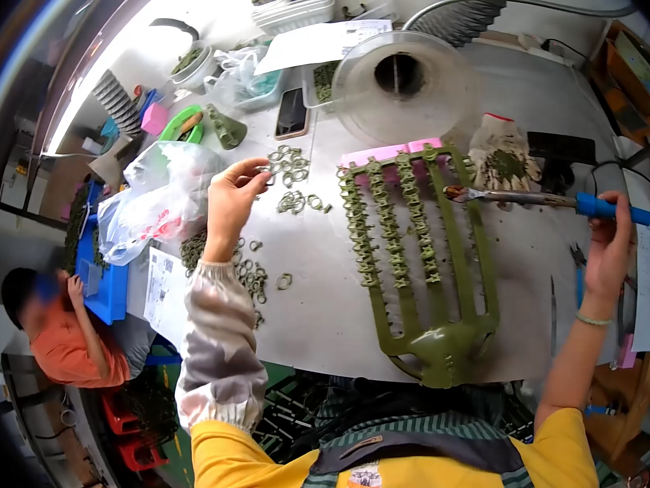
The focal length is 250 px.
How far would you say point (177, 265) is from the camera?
55.6cm

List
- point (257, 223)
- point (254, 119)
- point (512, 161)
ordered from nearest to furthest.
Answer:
point (512, 161) → point (257, 223) → point (254, 119)

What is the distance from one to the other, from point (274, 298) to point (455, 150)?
395 mm

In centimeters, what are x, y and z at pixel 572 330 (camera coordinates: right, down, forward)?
(33.7, 11.5, 19.7)

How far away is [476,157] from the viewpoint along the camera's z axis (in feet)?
1.200

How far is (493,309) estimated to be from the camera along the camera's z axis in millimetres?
279

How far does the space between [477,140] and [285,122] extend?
501mm

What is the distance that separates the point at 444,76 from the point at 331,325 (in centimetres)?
46.1

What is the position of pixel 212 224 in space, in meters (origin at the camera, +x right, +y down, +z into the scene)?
(-0.149, -0.026, 0.306)

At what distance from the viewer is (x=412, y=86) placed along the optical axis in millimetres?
421

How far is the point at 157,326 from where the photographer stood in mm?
534

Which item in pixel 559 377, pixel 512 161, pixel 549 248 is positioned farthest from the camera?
pixel 512 161

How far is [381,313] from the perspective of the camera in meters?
0.324

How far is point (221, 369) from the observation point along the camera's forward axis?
0.922 feet

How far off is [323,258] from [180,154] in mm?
350

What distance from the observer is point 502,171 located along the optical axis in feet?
1.134

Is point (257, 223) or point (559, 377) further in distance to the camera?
point (257, 223)

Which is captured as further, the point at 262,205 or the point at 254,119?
the point at 254,119

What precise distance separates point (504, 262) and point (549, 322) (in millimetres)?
145

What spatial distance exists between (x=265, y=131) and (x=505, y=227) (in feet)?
1.781

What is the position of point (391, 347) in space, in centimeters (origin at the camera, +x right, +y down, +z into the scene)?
(8.9, 14.1, 31.3)

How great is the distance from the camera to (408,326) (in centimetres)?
31.0

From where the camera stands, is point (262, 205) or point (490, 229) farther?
point (262, 205)
